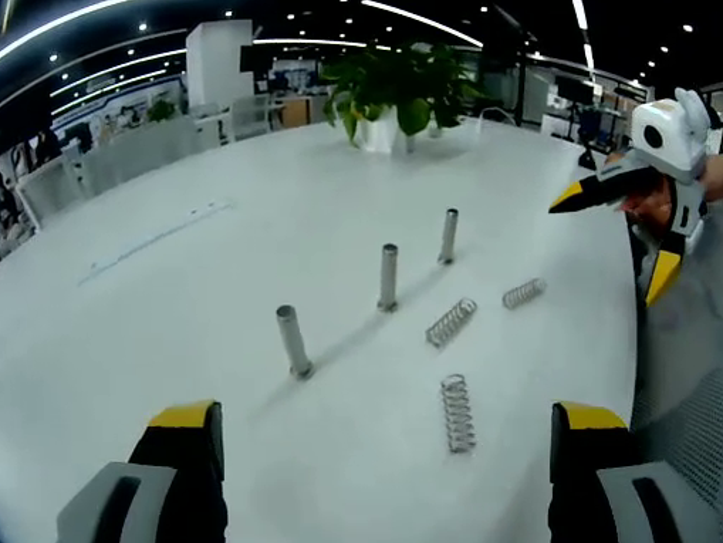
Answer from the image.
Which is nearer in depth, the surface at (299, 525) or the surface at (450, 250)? surface at (299, 525)
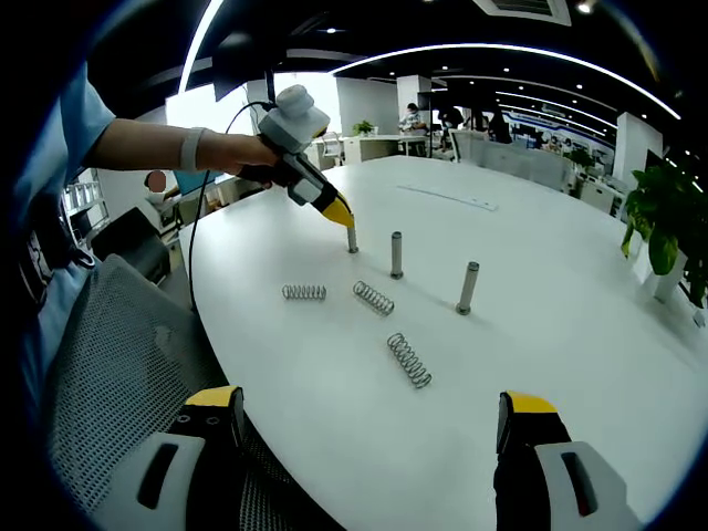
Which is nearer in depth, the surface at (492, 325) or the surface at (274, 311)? surface at (492, 325)
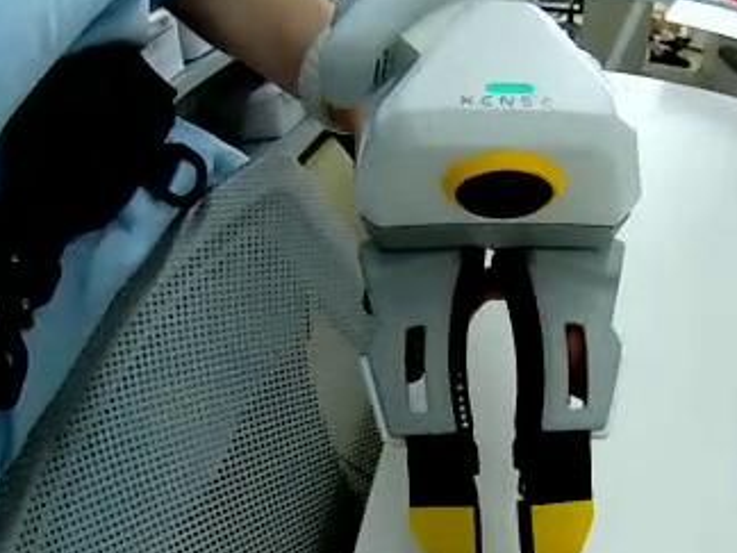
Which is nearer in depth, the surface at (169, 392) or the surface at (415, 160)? surface at (415, 160)
